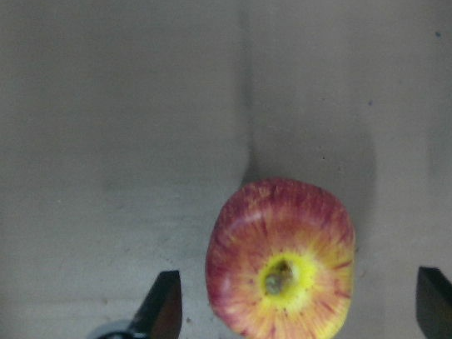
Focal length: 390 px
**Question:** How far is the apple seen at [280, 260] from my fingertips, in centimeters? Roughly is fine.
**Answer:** about 2 cm

